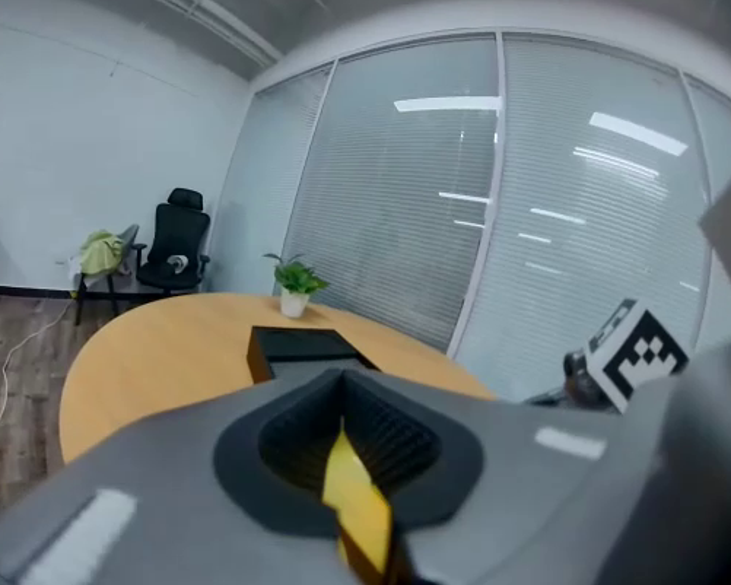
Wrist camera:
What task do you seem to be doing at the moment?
Gripping or handling a yellow object
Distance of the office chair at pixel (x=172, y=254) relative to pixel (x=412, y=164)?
About 212.0 cm, straight-line.
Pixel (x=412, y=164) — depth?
Maybe 94.7 cm.
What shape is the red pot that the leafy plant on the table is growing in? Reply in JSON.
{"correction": "the pot is white, not red", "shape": "round, narrowing towards the base"}
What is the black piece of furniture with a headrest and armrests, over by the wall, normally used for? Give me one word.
Sitting
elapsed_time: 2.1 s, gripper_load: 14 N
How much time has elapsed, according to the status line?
The elapsed time is 2.1 s.
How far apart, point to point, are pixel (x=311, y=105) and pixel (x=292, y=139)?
roughly 29.0 cm
